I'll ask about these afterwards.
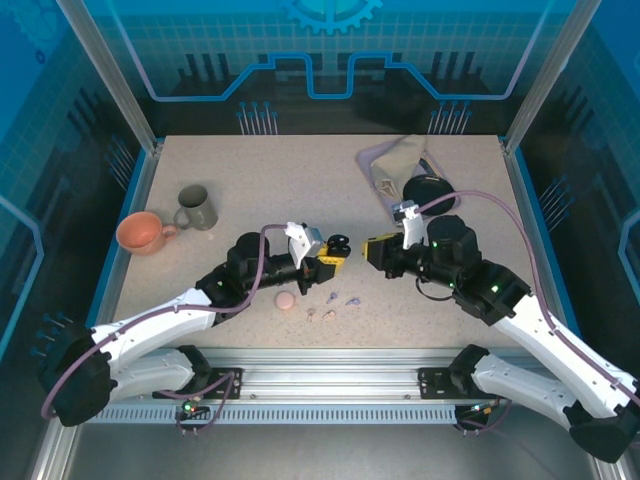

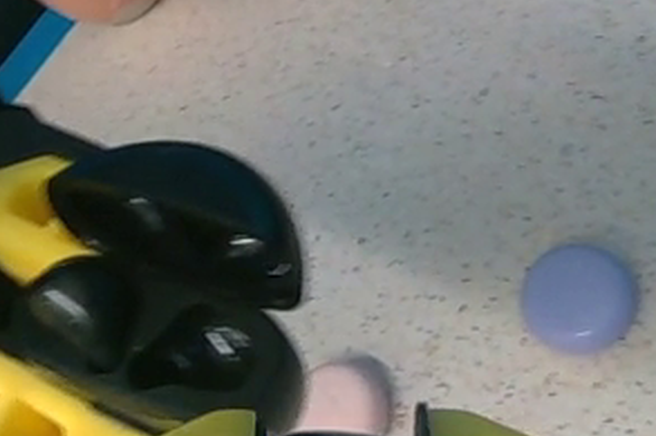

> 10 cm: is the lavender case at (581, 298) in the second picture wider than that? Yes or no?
No.
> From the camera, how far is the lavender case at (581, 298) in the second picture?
The camera sees the lavender case at (581, 298) in the second picture at a depth of 36.9 cm.
